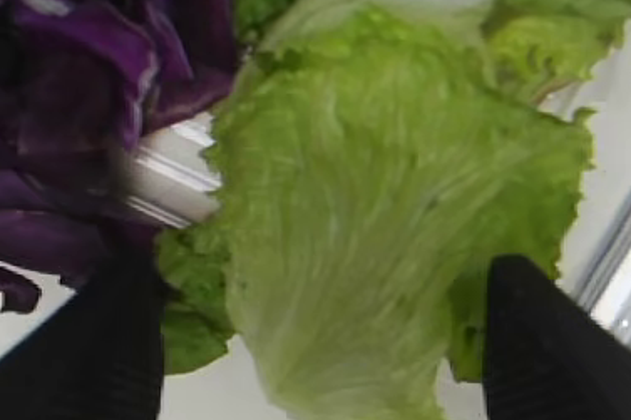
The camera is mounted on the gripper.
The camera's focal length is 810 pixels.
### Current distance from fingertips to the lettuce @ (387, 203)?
Approx. 0.03 m.

